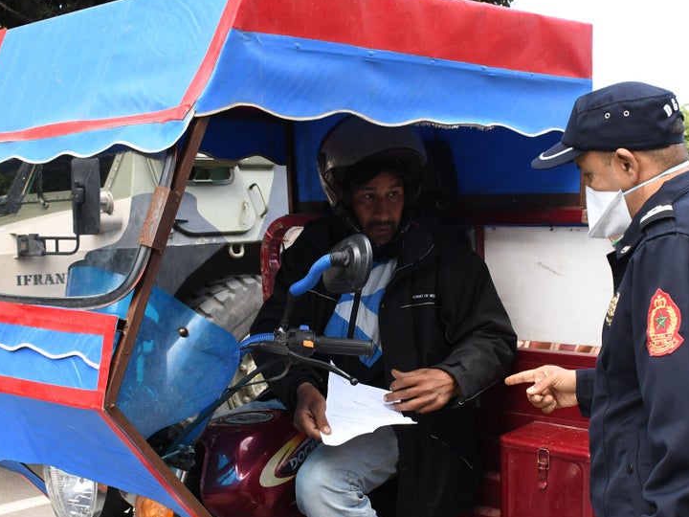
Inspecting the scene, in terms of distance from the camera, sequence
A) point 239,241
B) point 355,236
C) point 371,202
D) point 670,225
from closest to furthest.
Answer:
point 670,225 → point 355,236 → point 371,202 → point 239,241

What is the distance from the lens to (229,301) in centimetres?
613

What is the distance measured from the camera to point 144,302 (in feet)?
7.68

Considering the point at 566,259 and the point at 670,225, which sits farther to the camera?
the point at 566,259

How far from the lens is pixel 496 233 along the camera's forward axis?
147 inches

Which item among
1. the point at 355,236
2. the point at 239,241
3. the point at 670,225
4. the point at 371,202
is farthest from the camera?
the point at 239,241

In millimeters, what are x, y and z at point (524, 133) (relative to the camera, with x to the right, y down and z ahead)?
(581, -401, 3065)

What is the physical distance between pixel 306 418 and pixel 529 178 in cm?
145

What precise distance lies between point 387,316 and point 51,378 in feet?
3.63

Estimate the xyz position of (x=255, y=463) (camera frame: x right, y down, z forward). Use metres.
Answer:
(-0.25, 0.58, 2.71)

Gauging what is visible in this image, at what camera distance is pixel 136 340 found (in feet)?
7.70

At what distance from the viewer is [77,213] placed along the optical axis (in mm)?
2697

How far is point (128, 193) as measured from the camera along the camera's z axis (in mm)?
2589

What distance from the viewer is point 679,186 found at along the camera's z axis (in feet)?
6.51

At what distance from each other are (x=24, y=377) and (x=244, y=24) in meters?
1.03

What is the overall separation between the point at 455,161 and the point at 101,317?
1998 millimetres

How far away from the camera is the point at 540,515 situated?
3.01m

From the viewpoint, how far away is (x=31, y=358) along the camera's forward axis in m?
2.45

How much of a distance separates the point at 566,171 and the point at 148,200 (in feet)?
5.86

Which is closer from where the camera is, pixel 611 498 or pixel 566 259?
pixel 611 498

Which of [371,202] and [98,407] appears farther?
[371,202]

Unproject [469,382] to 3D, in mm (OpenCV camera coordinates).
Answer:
(385, 382, 2912)

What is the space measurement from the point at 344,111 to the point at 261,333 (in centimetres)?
86
